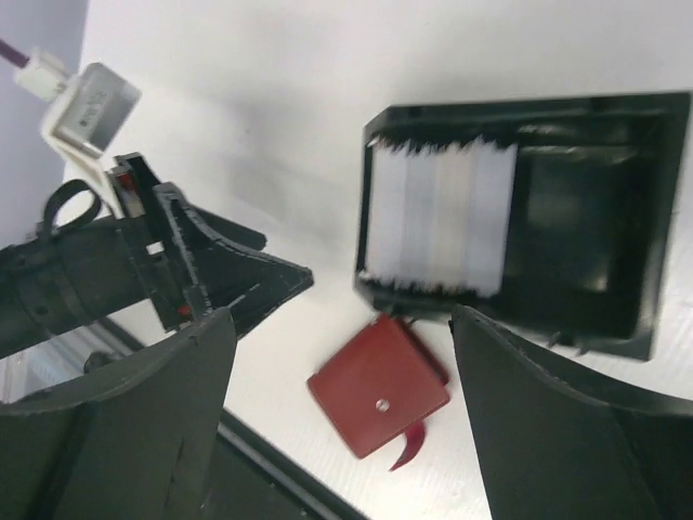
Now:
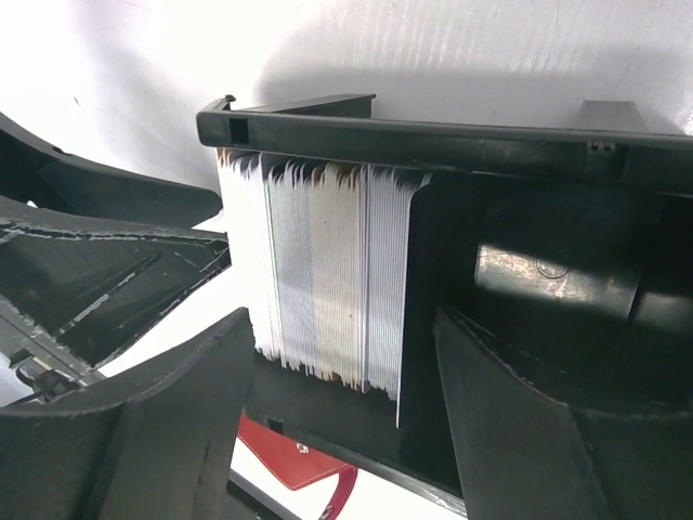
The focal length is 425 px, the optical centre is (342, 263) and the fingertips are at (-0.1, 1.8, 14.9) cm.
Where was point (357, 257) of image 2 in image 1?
[466, 197]
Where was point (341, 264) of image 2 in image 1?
[454, 203]
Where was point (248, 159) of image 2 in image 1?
[398, 144]
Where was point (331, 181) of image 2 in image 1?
[453, 150]
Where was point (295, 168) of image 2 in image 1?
[430, 145]
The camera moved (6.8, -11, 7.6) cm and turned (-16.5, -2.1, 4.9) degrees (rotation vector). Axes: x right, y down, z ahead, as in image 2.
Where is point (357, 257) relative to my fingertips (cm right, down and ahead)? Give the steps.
Match in image 1: (466, 197)
Lens distortion: small
Without the rotation = (466, 197) rotated by (16.5, 2.1, -4.9) degrees = (484, 47)
Parallax in y = 47 - 257 = -210 px
Pixels from centre = 47 - 263 = -216 px
Depth = (focal length * move down - pixels from centre * move ahead) / parallax = (425 * (-11) - (-216) * 7.6) / (-210) = (-4675 - (-1641.6)) / (-210) = -3033.4 / (-210) = 14.4 cm
Right of the camera = (x - centre x) * depth / focal length = (357 - 342) * 14.4 / 425 = 0.5 cm
Down from the camera = (y - centre y) * depth / focal length = (257 - 263) * 14.4 / 425 = -0.2 cm
Offset = (right, down, depth) - fingertips = (0.5, -0.2, 14.4) - (-0.1, 1.8, 14.9) = (0.6, -2.0, -0.5) cm
Between the fingers? maybe
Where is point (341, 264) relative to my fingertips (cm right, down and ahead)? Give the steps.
Match in image 1: (454, 203)
Lens distortion: small
Without the rotation = (454, 203) rotated by (16.5, 2.1, -4.9) degrees = (470, 56)
Parallax in y = 56 - 264 = -208 px
Pixels from centre = 56 - 263 = -207 px
Depth = (focal length * move down - pixels from centre * move ahead) / parallax = (425 * (-11) - (-207) * 7.6) / (-208) = (-4675 - (-1573.2)) / (-208) = -3101.8 / (-208) = 14.9 cm
Right of the camera = (x - centre x) * depth / focal length = (341 - 342) * 14.9 / 425 = 0.0 cm
Down from the camera = (y - centre y) * depth / focal length = (264 - 263) * 14.9 / 425 = 0.0 cm
Offset = (right, down, depth) - fingertips = (0.0, 0.0, 14.9) - (-0.1, 1.8, 14.9) = (0.1, -1.8, 0.0) cm
Between the fingers? maybe
